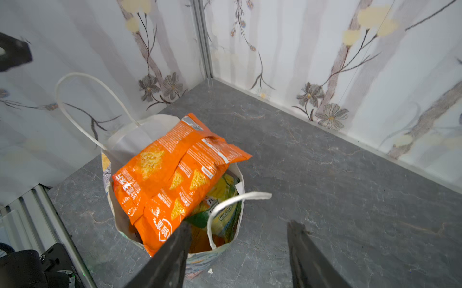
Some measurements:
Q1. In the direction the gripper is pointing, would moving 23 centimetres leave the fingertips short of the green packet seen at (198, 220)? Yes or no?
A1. No.

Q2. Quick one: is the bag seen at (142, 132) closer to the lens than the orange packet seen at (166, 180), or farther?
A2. Farther.

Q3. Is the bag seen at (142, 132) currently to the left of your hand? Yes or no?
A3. Yes.

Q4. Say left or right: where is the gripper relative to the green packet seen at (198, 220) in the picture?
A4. Right.

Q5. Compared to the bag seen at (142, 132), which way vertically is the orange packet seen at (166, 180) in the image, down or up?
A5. Down.

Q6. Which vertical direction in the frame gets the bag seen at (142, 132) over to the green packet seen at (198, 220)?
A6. Down.

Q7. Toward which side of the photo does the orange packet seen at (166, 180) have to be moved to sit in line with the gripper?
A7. Right.

